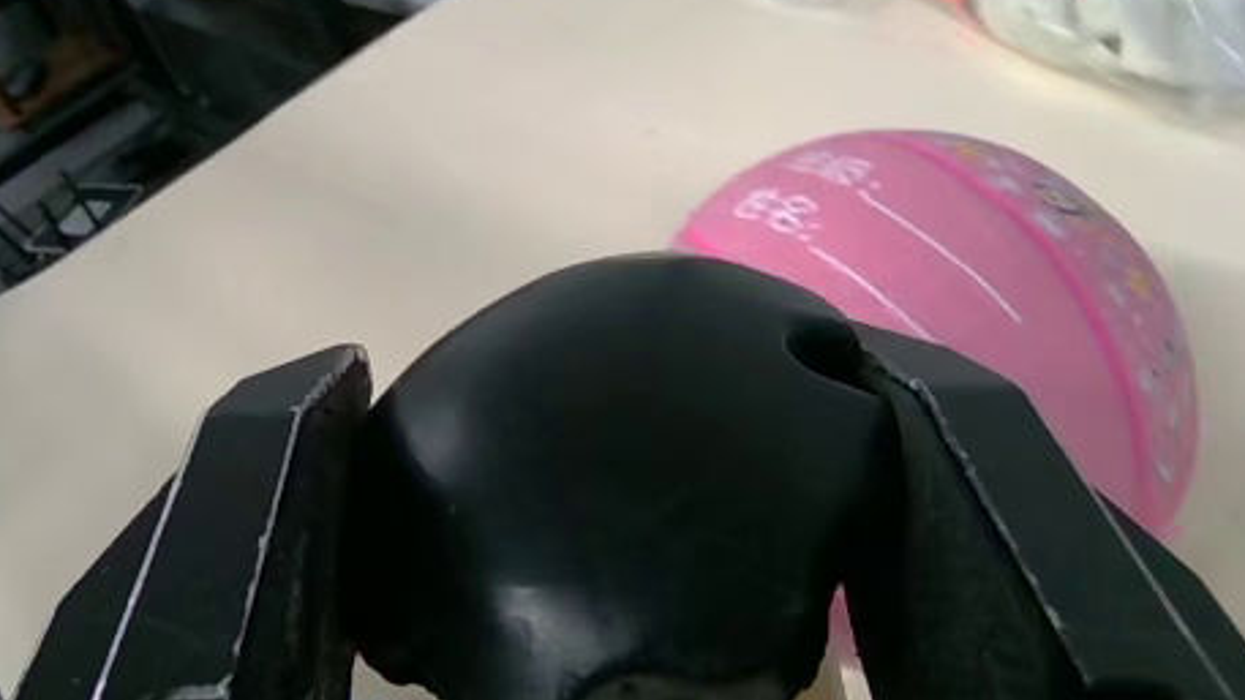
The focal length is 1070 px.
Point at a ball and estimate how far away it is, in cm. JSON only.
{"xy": [995, 265], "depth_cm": 28.8}
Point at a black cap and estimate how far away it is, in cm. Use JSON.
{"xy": [600, 475], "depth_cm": 7.5}
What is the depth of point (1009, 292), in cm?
28.5
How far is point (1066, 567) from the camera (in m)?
0.062
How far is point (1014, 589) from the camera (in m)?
0.062
